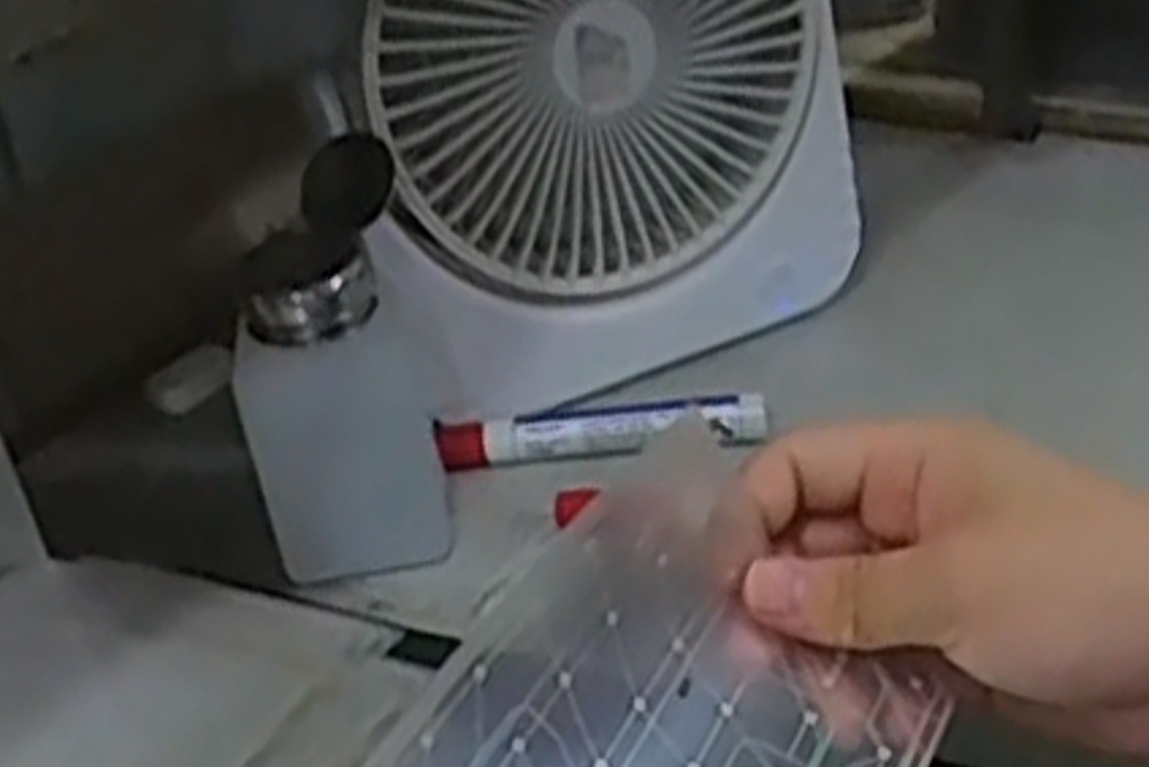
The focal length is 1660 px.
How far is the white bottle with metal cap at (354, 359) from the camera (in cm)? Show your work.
Edge pixels: (326, 141), (399, 571)
Physical size ≈ 14.0 cm
Apparent size = √((399 - 326)² + (571 - 141)²) = 436 px
Depth = focal length · physical size / apparent size = 1660 · 14.0 / 436 = 53.3 cm
